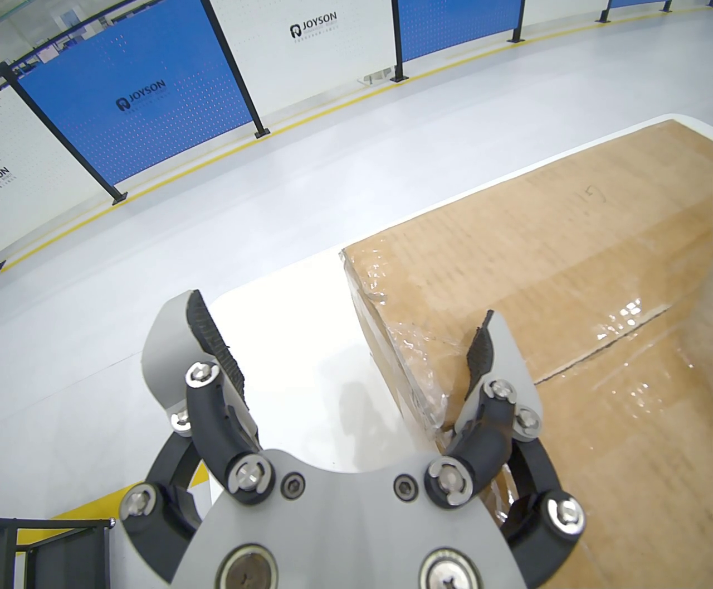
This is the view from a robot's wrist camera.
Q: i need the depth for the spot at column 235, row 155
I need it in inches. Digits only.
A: 88.3
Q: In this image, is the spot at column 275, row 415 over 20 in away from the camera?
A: No
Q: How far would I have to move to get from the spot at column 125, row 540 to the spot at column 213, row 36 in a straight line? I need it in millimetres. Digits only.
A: 2925
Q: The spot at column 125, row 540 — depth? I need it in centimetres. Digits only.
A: 81.2
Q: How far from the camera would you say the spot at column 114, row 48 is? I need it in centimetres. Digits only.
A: 161.0
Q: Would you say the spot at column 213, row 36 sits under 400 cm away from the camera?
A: Yes
